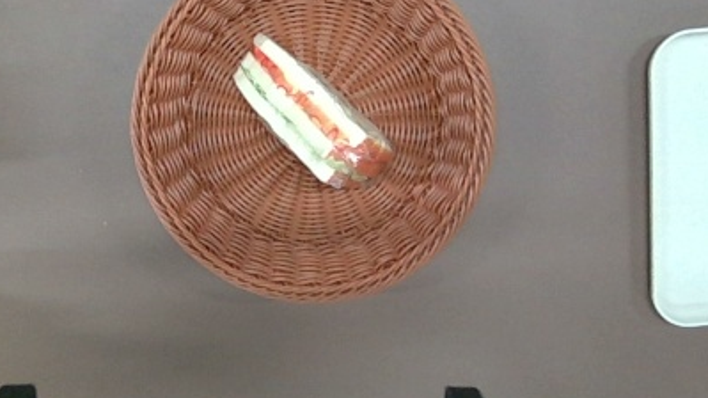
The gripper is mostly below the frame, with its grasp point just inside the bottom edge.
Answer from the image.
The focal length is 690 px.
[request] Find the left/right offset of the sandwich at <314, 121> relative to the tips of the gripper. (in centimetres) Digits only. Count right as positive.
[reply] 2.7
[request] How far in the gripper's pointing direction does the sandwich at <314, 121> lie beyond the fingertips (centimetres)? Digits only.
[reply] 34.9
